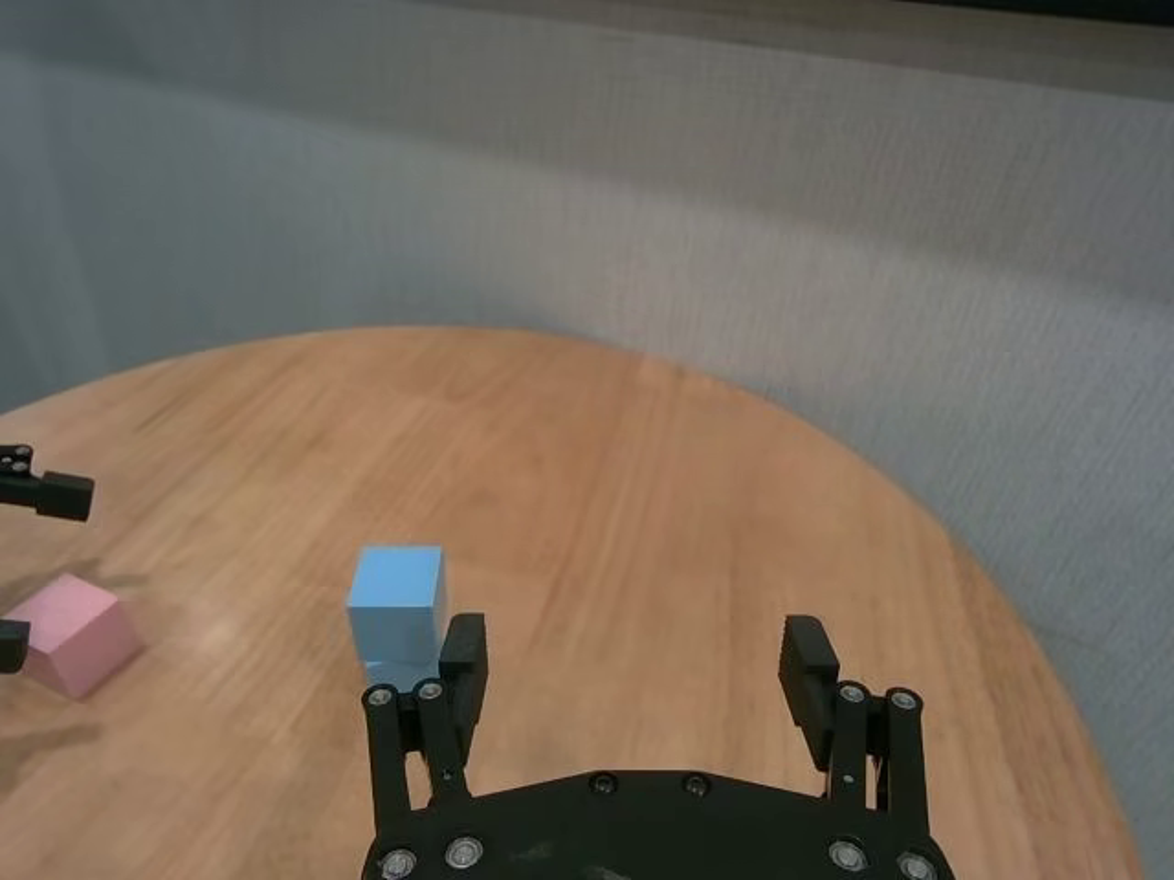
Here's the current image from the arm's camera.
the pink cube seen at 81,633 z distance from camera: 27 cm
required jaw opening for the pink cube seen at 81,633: 4 cm
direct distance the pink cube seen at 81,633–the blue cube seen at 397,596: 13 cm
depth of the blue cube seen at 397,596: 25 cm
